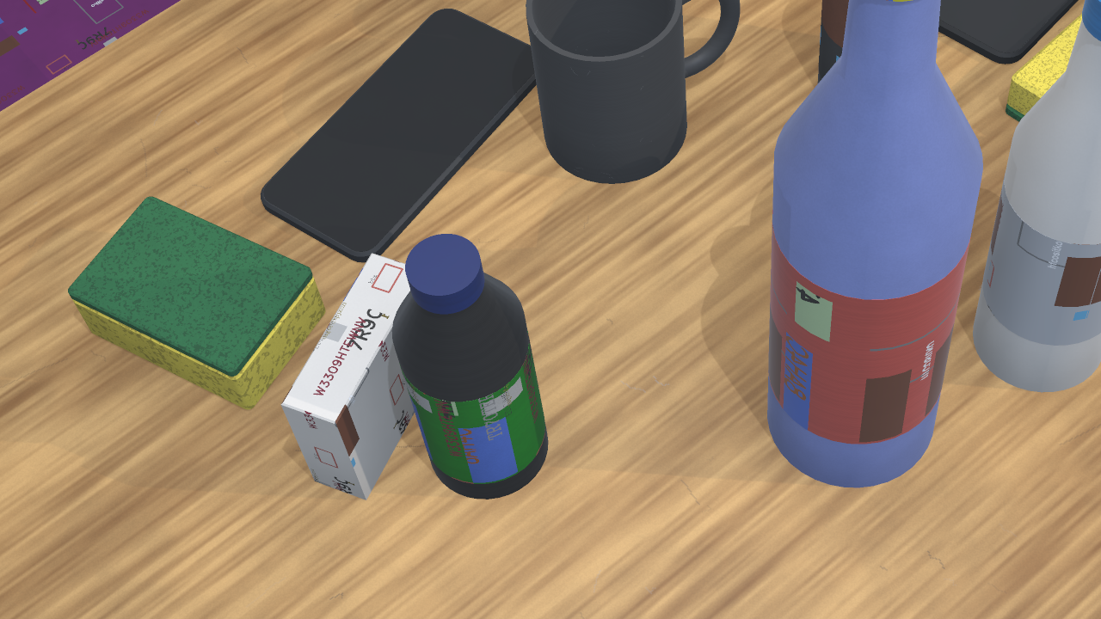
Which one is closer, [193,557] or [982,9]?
[193,557]

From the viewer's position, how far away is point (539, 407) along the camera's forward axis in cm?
74.6

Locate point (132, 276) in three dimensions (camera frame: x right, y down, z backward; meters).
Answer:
(-0.202, -0.016, -0.810)

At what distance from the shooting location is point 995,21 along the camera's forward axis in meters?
0.89

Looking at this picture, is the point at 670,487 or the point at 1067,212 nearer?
the point at 1067,212

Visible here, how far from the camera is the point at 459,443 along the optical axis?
2.377ft

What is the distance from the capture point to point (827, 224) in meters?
0.60

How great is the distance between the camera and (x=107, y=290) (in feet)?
2.65

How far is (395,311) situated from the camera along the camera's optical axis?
742 mm

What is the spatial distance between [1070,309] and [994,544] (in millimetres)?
107

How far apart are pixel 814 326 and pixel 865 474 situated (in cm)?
11.3

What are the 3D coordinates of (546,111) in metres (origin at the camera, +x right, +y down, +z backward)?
(-0.002, -0.099, -0.843)

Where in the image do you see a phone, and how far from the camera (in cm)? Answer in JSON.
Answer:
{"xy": [402, 135], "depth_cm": 88.2}

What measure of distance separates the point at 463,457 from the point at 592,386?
0.288 feet

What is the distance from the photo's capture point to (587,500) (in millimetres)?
761

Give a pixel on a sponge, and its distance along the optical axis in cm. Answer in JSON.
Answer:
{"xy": [199, 301], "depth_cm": 79.8}

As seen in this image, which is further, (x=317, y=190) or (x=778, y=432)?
(x=317, y=190)

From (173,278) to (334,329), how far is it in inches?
4.39

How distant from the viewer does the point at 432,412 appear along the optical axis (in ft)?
2.33
